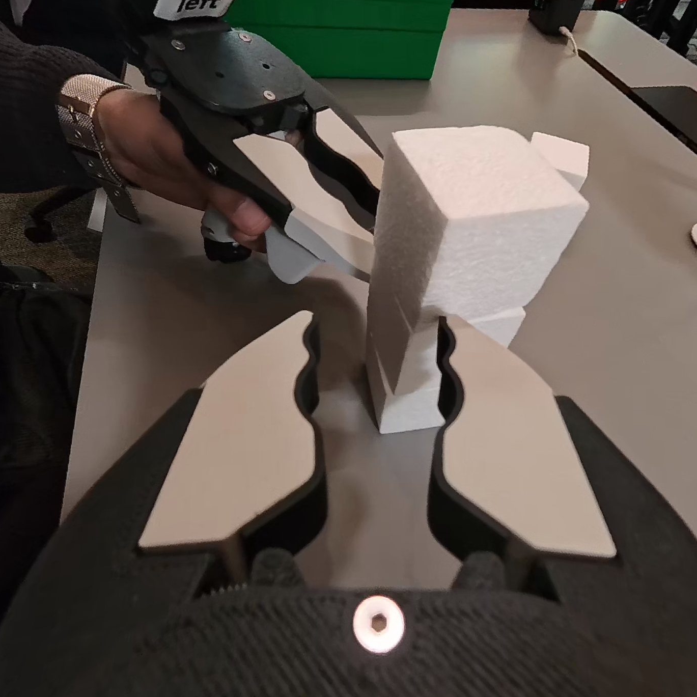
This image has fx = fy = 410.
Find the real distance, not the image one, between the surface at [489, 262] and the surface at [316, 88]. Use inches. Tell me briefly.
Approximately 6.5in.
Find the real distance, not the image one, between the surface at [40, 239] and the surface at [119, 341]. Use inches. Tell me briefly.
Approximately 52.0in.
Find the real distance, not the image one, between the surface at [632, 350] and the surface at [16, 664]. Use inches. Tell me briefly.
Approximately 12.6in.
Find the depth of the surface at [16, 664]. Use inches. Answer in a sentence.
The depth is 2.1in.
